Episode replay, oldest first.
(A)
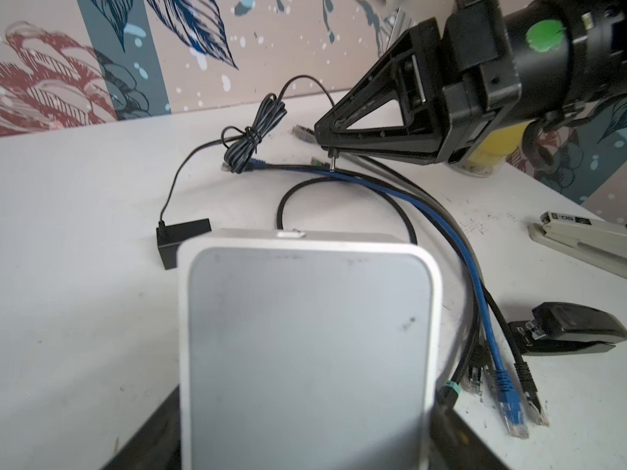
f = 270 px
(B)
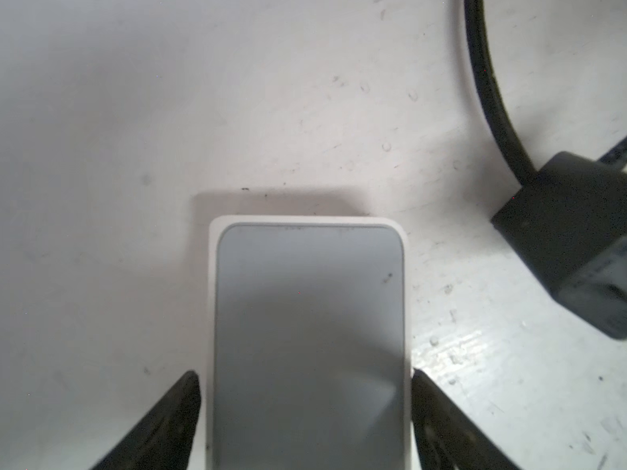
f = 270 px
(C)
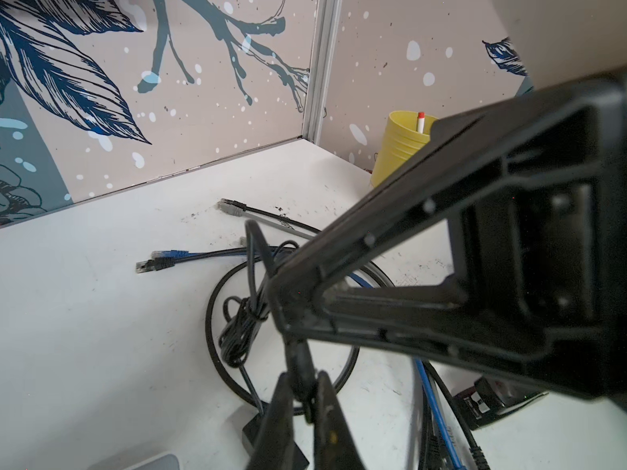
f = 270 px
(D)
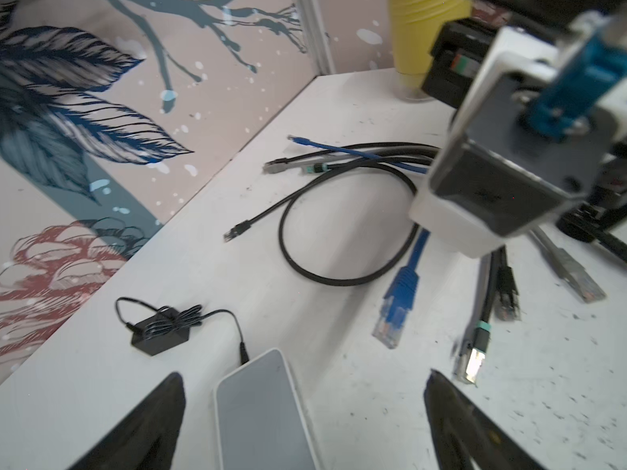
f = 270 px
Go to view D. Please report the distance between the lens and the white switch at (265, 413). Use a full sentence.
Relative to the camera, the white switch at (265, 413) sits at a depth of 211 millimetres.
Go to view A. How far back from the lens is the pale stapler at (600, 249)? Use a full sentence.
Looking through the camera, the pale stapler at (600, 249) is about 377 millimetres away.
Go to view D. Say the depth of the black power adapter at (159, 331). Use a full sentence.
The range from the camera to the black power adapter at (159, 331) is 253 millimetres.
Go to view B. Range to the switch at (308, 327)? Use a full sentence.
Looking through the camera, the switch at (308, 327) is about 91 millimetres away.
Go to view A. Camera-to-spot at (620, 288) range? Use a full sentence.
The range from the camera to the spot at (620, 288) is 354 millimetres.
